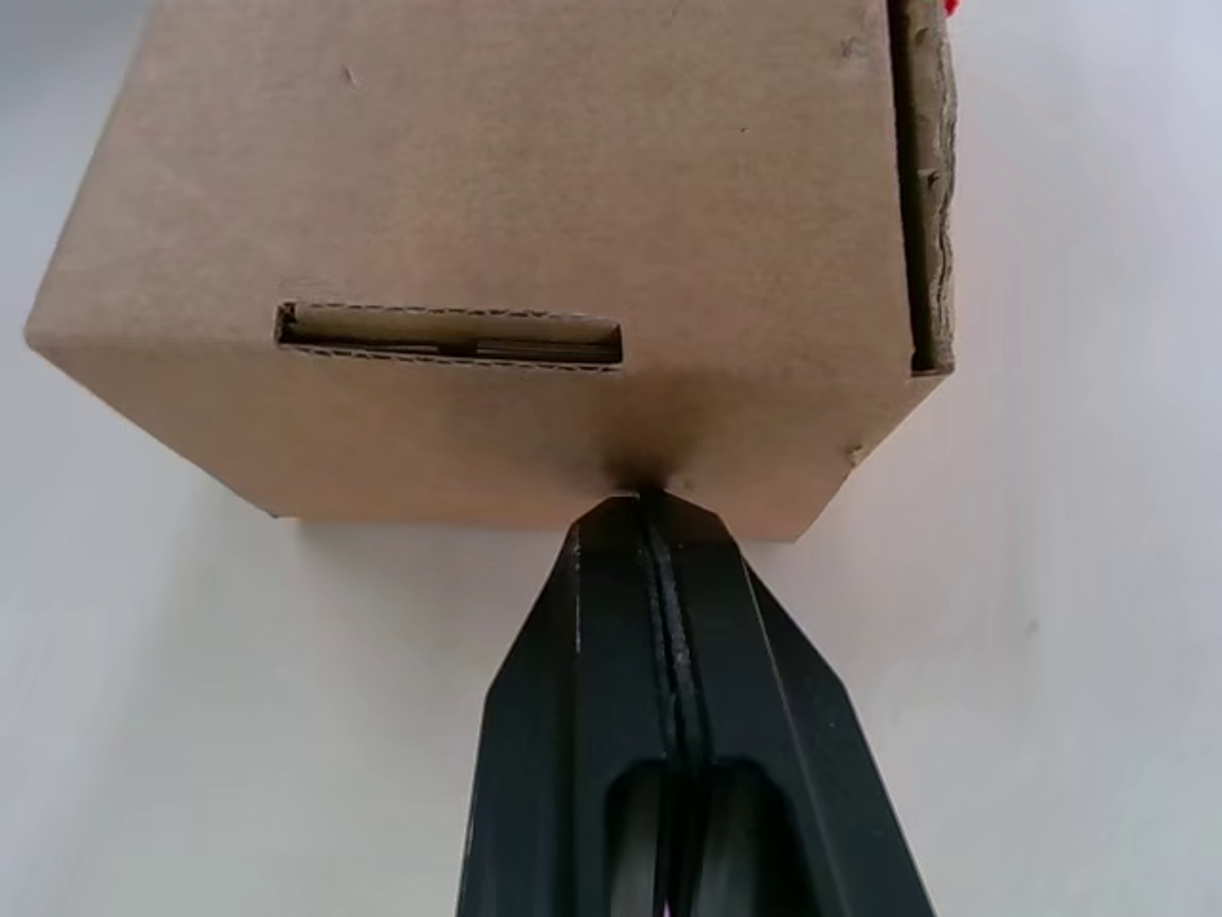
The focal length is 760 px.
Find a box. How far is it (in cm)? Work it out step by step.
Position in the image: (485, 262)
Edges: (50, 269), (948, 269)
Size in pixels = 948 - 50 = 898 px
Physical size ≈ 9.1 cm
Depth = focal length · physical size / size in pixels = 760 · 9.1 / 898 = 7.7 cm
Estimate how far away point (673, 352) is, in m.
0.070
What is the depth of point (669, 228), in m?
0.073
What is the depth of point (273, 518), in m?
0.121
